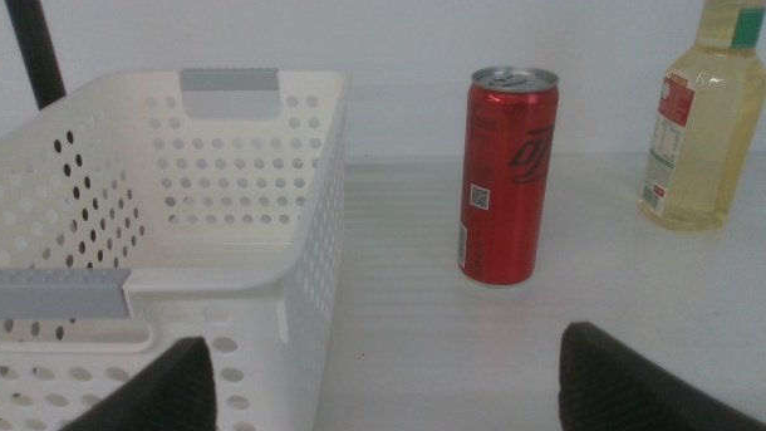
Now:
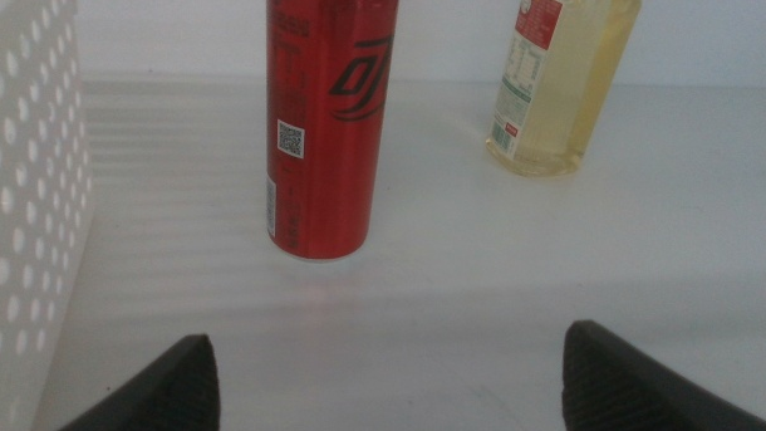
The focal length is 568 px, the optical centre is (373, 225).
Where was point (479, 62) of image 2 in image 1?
[634, 136]
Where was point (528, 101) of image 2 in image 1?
[671, 167]
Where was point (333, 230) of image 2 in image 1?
[508, 263]
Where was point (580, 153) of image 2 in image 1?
[725, 211]
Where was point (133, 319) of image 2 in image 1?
[372, 317]
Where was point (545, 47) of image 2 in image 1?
[683, 124]
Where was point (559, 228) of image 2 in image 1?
[704, 271]
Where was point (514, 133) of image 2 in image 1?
[661, 194]
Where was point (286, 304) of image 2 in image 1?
[474, 314]
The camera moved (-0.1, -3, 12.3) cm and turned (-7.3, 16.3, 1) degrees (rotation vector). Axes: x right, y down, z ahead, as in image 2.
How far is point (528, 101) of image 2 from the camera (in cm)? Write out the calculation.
Match in image 1: (671, 167)
Lens distortion: small
Corrected for the turn = (671, 167) rotated by (7.3, -16.3, -1) degrees = (490, 98)
Parallax in x = 490 - 528 = -38 px
Pixels from centre = 490 - 373 = 117 px
Depth = (focal length * move right - pixels from centre * move ahead) / parallax = (568 * (-0.1) - 117 * 12.3) / (-38) = (-56.8 - 1439.1) / (-38) = -1495.9 / (-38) = 39.4 cm
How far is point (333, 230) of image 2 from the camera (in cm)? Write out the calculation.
Match in image 1: (508, 263)
Lens distortion: small
Corrected for the turn = (508, 263) rotated by (7.3, -16.3, -1) degrees = (344, 189)
Parallax in y = 189 - 230 = -41 px
Pixels from centre = 189 - 225 = -36 px
Depth = (focal length * move down - pixels from centre * move ahead) / parallax = (568 * (-3) - (-36) * 12.3) / (-41) = (-1704 - (-442.8)) / (-41) = -1261.2 / (-41) = 30.8 cm
